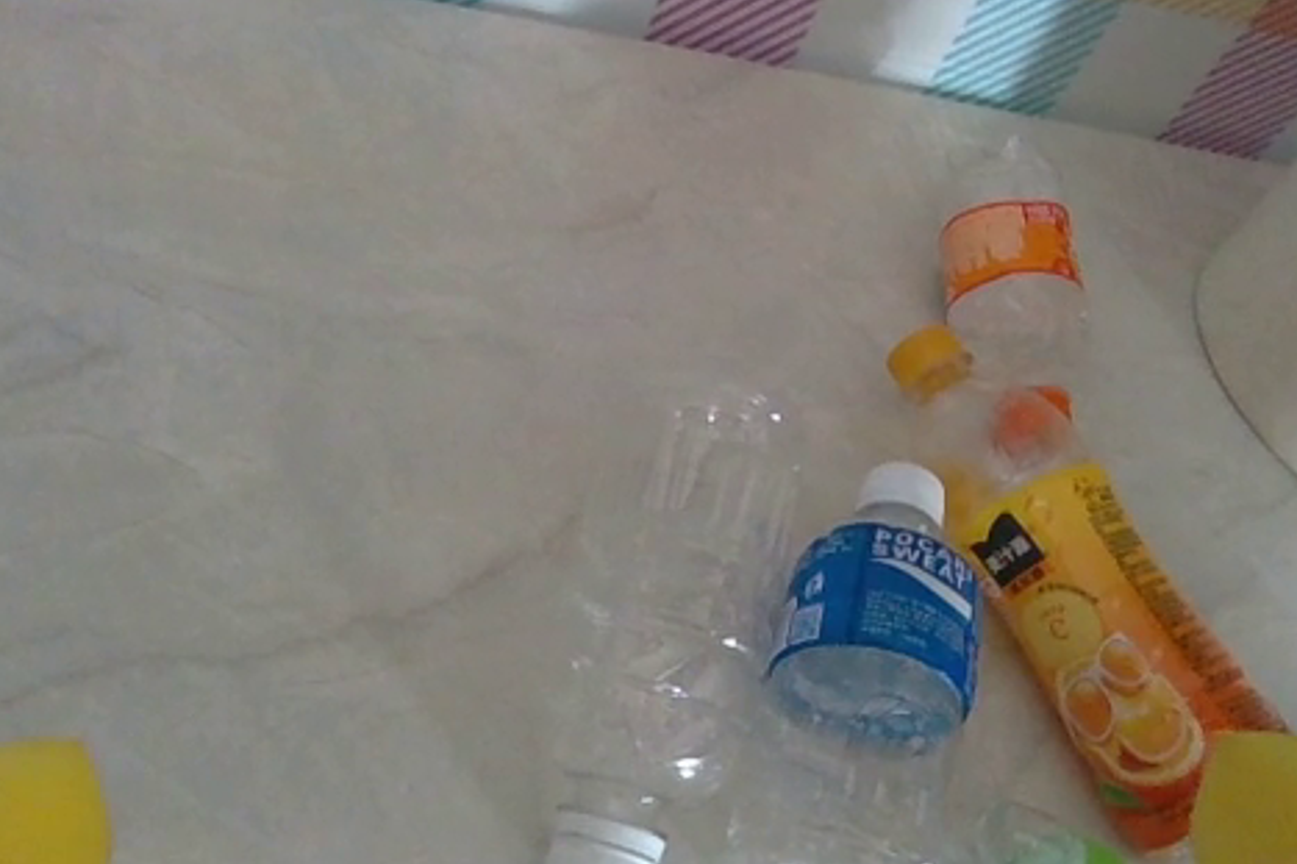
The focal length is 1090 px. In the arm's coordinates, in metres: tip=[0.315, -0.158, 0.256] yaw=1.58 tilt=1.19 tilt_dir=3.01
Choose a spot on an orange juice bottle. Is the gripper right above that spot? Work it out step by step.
Orange juice bottle: pixel (1101, 645)
Going straight down, the gripper lands: below the image
Error right in the image ~ 0.222 m
Error up in the image ~ 0.136 m
Image right, in the arm's axes = (cos(yaw), sin(yaw)) = (cos(1.58), sin(1.58)) = (-0.009, 1.000)
Image up, in the arm's axes = (-sin(yaw), cos(yaw)) = (-1.000, -0.009)
Move = error right * image right + error up * image up = 0.222 * (-0.009, 1.000) + 0.136 * (-1.000, -0.009) = (-0.138, 0.221) m
New position = tip + move = (0.315, -0.158) + (-0.138, 0.221) = (0.177, 0.063) m
Length of the move = sqrt((-0.138)**2 + 0.221**2) = 0.261 m
Lined up (within 0.02 m)? 0.261 >= 0.02, so no
